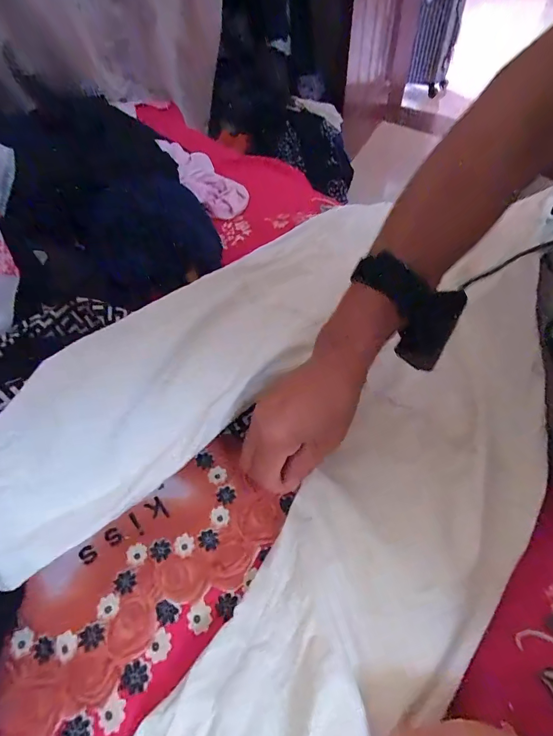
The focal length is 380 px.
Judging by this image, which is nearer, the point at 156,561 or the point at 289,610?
the point at 289,610

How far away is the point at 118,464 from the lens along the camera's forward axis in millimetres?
323

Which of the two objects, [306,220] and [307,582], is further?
[306,220]

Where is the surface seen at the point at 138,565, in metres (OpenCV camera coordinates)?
(-0.116, 0.166, 0.321)

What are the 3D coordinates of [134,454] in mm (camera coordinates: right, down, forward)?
(-122, 75, 329)

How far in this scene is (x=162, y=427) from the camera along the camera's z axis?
342 millimetres

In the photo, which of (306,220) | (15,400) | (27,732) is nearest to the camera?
(27,732)

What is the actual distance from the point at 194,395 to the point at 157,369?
47mm

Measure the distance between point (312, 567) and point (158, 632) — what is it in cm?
12.7

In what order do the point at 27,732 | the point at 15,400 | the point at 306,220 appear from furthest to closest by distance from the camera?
the point at 306,220 → the point at 15,400 → the point at 27,732

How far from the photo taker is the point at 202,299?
44.1 cm

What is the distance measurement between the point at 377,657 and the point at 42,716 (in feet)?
0.76

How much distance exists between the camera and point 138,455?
330mm

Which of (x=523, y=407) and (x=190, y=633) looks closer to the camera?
(x=190, y=633)

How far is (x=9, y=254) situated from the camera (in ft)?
1.19

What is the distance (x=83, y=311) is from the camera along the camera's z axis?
1.289 feet

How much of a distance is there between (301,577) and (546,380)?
0.29m

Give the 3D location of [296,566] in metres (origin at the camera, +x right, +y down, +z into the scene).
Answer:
(0.015, 0.155, 0.299)

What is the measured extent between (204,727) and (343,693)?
3.56 inches

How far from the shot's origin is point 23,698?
268mm

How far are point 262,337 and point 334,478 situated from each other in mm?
155

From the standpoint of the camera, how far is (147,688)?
10.56 inches

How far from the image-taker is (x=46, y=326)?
38.1cm
